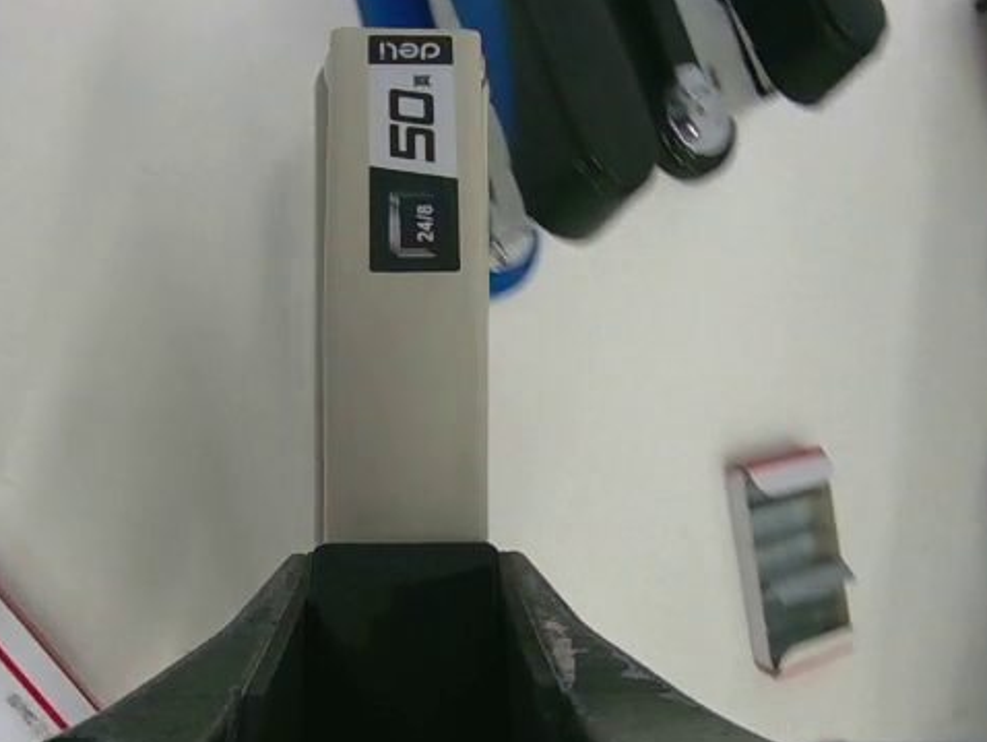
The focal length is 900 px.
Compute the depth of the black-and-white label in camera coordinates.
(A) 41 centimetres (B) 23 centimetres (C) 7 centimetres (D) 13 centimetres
(D) 13 centimetres
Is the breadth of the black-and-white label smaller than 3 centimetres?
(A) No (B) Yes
(B) Yes
